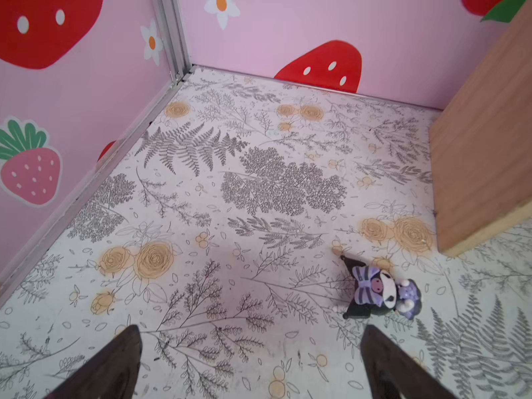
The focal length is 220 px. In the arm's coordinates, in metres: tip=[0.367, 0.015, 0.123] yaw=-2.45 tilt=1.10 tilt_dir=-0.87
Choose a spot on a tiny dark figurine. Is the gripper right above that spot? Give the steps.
Tiny dark figurine: at (382, 293)
Where the gripper would land: (251, 361)
Gap right in the picture: about 0.108 m
Gap up in the picture: about 0.041 m
Picture right, in the arm's axes = (cos(yaw), sin(yaw)) = (cos(-2.45), sin(-2.45)) = (-0.770, -0.638)
Picture up, in the arm's axes = (-sin(yaw), cos(yaw)) = (0.638, -0.770)
Move = gap right * picture right + gap up * picture up = 0.108 * (-0.770, -0.638) + 0.041 * (0.638, -0.770) = (-0.057, -0.100) m
Target = tip + move = (0.367, 0.015) + (-0.057, -0.100) = (0.310, -0.085) m
Length of the move = sqrt((-0.057)^2 + (-0.100)^2) = 0.115 m
Lined up (within 0.02 m)? 0.115 >= 0.02, so no
